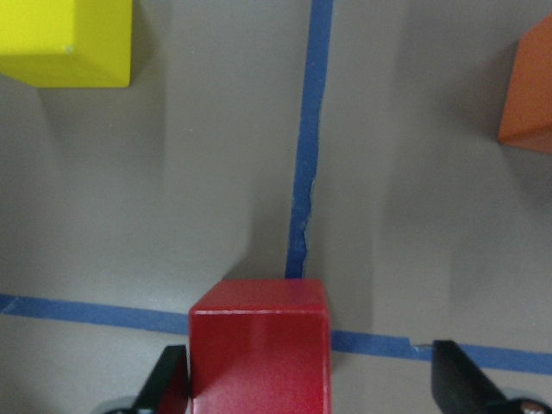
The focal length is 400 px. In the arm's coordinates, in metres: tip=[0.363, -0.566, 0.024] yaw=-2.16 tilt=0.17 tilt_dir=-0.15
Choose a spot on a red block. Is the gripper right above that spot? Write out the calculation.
Red block: at (260, 332)
Going straight down, the gripper lands at: (307, 351)
Error right in the picture ≈ -0.015 m
Error up in the picture ≈ 0.014 m
Picture right, in the arm's axes = (cos(yaw), sin(yaw)) = (cos(-2.16), sin(-2.16)) = (-0.556, -0.831)
Picture up, in the arm's axes = (-sin(yaw), cos(yaw)) = (0.831, -0.556)
Move = error right * picture right + error up * picture up = -0.015 * (-0.556, -0.831) + 0.014 * (0.831, -0.556) = (0.020, 0.005) m
New position = tip + move = (0.363, -0.566) + (0.020, 0.005) = (0.383, -0.561) m
Distance to move = sqrt(0.020^2 + 0.005^2) = 0.021 m
Lined up (within 0.02 m)? 0.021 >= 0.02, so no
